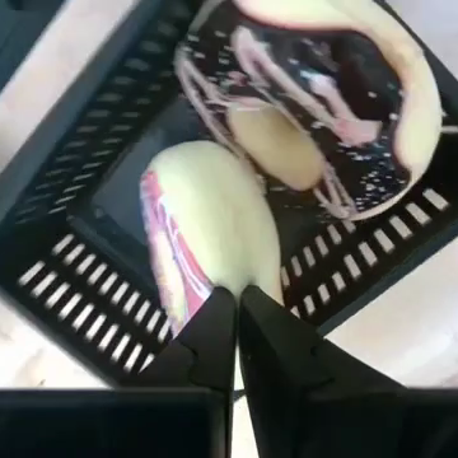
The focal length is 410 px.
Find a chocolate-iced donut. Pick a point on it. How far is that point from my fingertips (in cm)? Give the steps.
Where the fingertips would meet: pixel (239, 305), depth ≈ 11.0 cm
Chocolate-iced donut: pixel (304, 74), depth ≈ 9.8 cm
Forward = object depth − fingertip depth = 9.8 − 11.0 = -1.2 cm
Right of the fingertips ≈ 1.5 cm
Down from the fingertips ≈ -5.7 cm
Total distance = √(forward² + right² + down²) = √((-1.2)² + 1.5² + (-5.7)²) = 6.0 cm
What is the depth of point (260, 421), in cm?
8.1
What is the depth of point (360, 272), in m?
0.138
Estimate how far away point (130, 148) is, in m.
0.179
